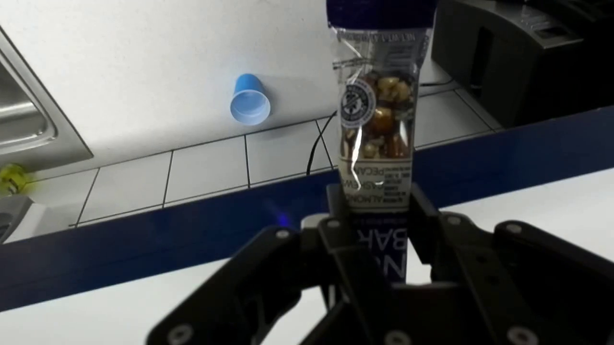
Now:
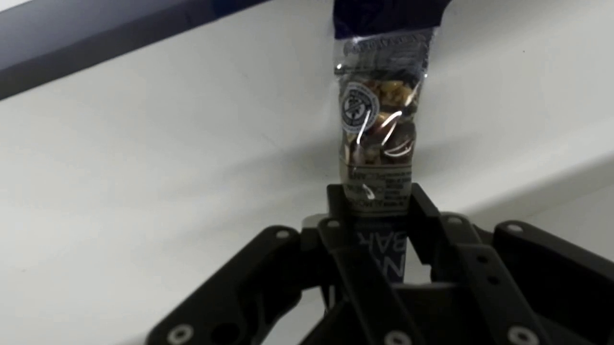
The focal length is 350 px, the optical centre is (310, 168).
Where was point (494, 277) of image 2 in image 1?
on the gripper
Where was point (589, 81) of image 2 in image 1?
hidden
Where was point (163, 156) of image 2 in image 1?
hidden
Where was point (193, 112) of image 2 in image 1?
hidden
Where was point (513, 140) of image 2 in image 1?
hidden
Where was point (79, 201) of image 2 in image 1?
hidden
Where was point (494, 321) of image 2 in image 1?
on the gripper
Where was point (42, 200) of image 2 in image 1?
hidden
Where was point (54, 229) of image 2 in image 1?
hidden
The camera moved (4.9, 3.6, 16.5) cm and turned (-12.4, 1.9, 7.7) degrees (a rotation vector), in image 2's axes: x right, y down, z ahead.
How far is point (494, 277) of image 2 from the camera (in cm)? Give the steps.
In image 1: it moves with the camera, so can't triangulate
Estimated depth ≈ 8.8 cm
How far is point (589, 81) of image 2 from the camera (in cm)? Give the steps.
In image 1: hidden, so can't triangulate
Estimated depth ≈ 20.8 cm
